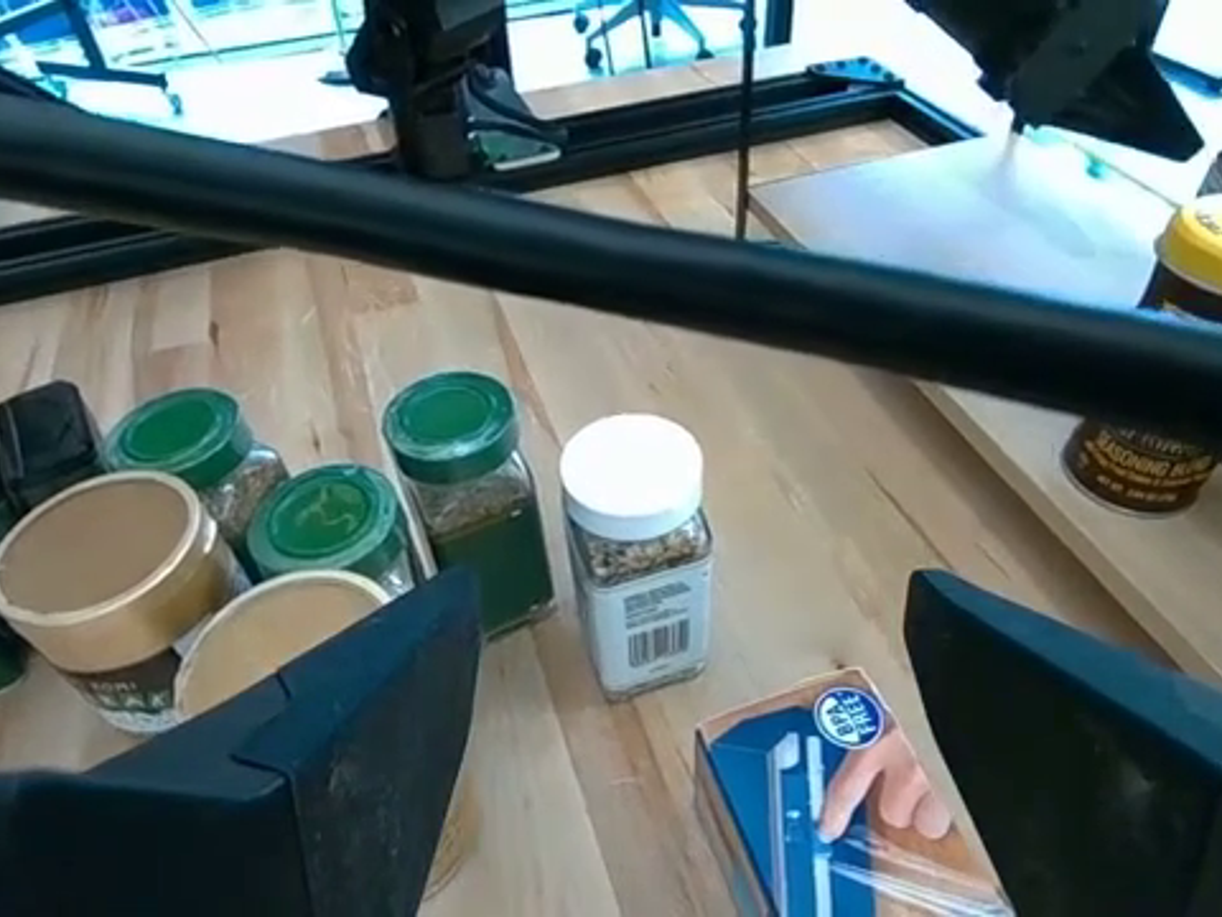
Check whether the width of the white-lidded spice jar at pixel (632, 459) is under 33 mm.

No

